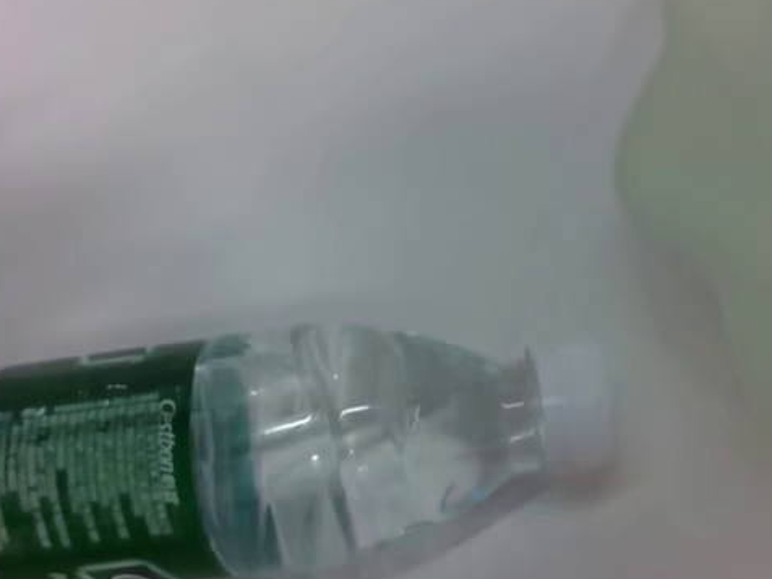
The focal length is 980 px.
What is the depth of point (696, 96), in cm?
30.5
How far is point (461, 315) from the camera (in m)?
0.29
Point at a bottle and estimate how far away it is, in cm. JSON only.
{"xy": [304, 448], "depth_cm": 22.6}
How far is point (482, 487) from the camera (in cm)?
24.5
